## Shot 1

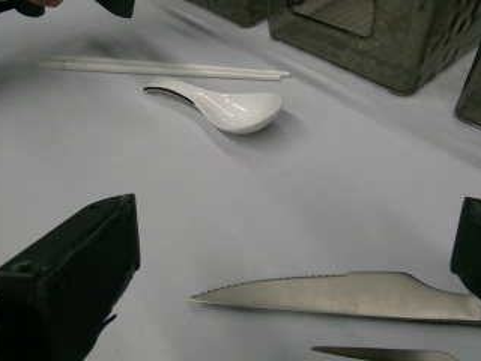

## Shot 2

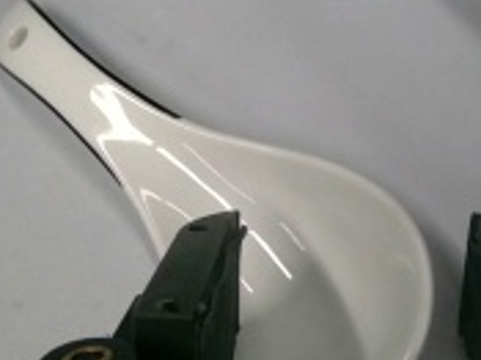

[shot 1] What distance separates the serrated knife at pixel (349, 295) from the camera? The serrated knife at pixel (349, 295) sits 139 mm from the camera.
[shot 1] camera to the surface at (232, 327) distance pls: Judging by eye, the surface at (232, 327) is 141 mm from the camera.
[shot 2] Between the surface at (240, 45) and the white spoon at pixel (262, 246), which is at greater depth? Of the surface at (240, 45) and the white spoon at pixel (262, 246), the one farther from the camera is the surface at (240, 45).
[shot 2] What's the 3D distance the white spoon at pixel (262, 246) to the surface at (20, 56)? Measured point to point, the white spoon at pixel (262, 246) and the surface at (20, 56) are 91 mm apart.
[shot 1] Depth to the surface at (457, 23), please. The z-distance from the camera to the surface at (457, 23) is 203 mm.
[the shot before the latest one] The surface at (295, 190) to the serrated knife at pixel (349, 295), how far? In the real scene, the surface at (295, 190) and the serrated knife at pixel (349, 295) are separated by 65 mm, point to point.
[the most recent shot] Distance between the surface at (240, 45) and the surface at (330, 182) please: The direct distance between the surface at (240, 45) and the surface at (330, 182) works out to 65 mm.
